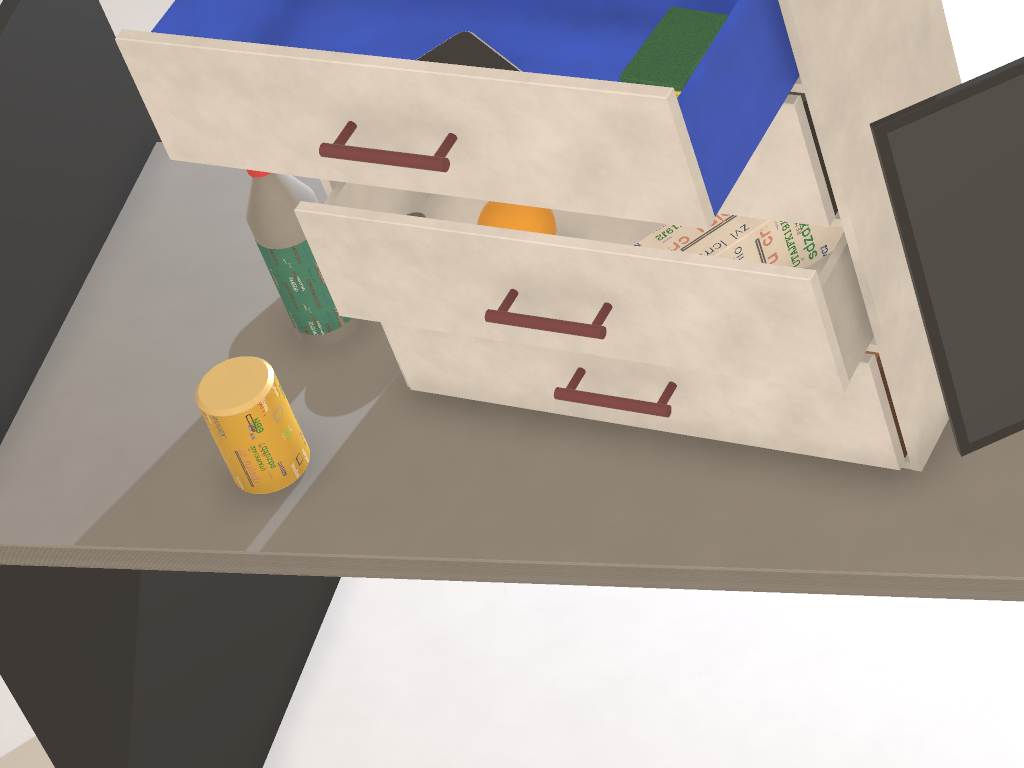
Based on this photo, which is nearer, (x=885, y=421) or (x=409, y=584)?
(x=885, y=421)

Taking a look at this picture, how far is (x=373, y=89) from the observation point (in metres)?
2.480

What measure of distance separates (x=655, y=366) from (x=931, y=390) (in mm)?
235

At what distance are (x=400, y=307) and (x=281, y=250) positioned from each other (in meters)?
0.222

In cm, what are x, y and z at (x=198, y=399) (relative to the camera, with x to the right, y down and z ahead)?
(-27.8, 1.4, 294.8)

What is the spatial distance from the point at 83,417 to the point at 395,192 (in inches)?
16.41

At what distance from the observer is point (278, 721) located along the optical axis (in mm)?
3691

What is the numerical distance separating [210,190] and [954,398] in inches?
38.38

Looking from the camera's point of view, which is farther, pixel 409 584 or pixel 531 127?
pixel 409 584

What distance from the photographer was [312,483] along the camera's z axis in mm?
2992

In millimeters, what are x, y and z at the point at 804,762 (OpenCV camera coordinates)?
(304, 393, 3450)

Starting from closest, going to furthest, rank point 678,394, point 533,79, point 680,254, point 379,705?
point 533,79 < point 680,254 < point 678,394 < point 379,705

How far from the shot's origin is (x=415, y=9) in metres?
2.714

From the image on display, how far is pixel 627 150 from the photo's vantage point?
239.8 cm

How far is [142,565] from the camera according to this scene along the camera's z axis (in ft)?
9.877

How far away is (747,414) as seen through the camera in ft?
9.268

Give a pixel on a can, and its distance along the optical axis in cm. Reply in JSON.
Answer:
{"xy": [253, 424], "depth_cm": 293.6}

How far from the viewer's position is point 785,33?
8.170 feet
